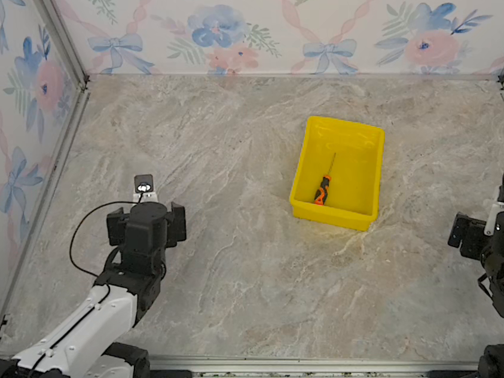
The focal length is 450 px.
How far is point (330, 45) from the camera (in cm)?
119.1
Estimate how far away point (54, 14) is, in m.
1.077
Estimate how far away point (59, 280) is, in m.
0.880
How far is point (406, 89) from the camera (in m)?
1.199
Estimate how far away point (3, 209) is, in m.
0.915
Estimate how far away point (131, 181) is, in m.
1.023
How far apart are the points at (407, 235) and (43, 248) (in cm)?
75.8
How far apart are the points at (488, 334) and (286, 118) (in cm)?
62.7
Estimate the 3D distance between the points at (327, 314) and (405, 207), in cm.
29.4
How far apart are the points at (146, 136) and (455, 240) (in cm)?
72.9
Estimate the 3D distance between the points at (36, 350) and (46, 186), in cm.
66.3
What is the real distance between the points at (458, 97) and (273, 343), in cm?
77.0
